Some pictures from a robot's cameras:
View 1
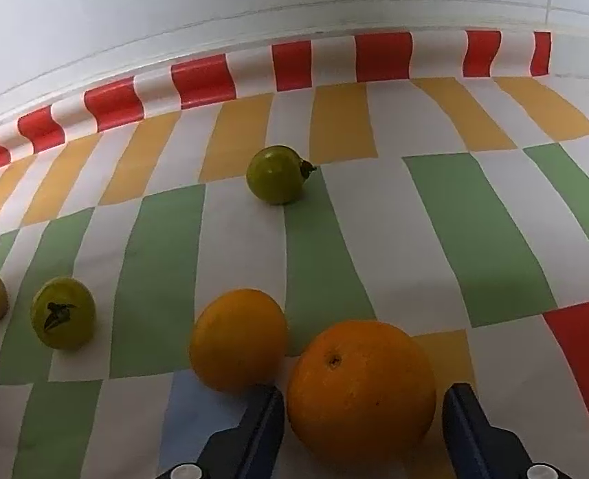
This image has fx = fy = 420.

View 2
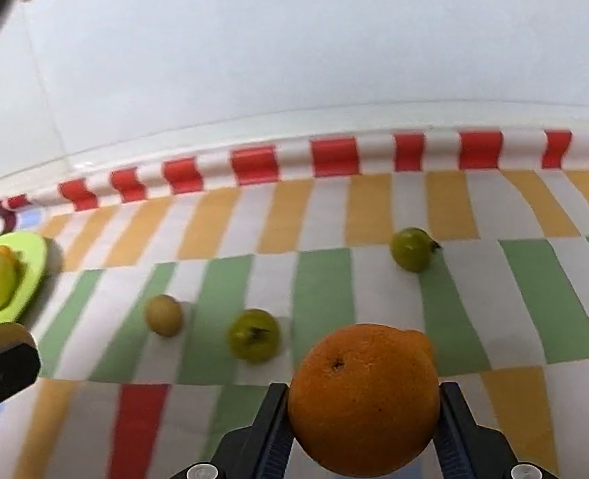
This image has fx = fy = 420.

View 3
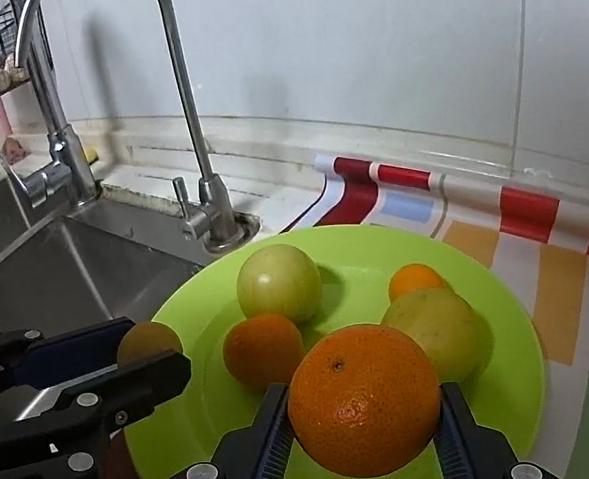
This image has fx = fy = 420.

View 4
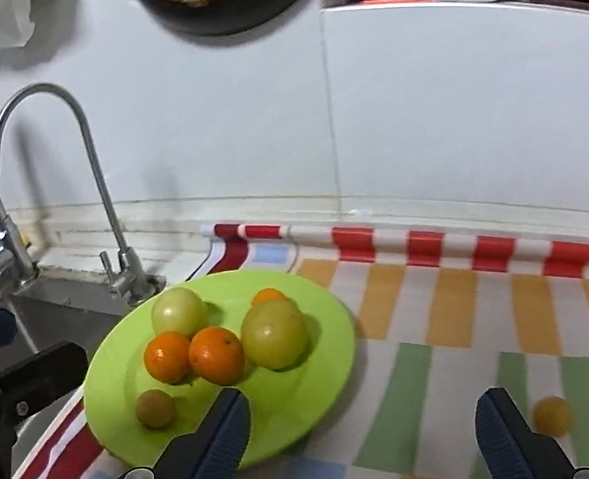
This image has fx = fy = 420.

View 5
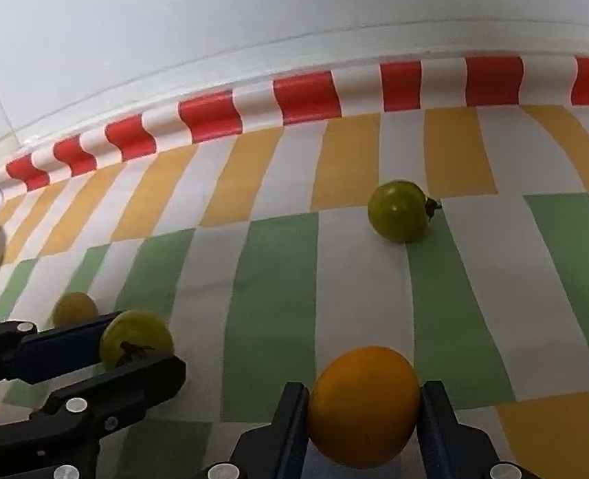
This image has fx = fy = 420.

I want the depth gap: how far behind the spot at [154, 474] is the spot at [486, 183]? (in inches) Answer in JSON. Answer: {"value_in": 3.0}
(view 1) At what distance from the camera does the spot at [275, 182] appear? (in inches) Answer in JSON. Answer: {"value_in": 7.8}
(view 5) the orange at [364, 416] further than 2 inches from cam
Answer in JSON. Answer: {"value": true}
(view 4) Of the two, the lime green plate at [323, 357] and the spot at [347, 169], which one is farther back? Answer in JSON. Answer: {"value": "spot at [347, 169]"}
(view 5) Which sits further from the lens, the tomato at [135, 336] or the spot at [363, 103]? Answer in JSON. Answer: {"value": "spot at [363, 103]"}
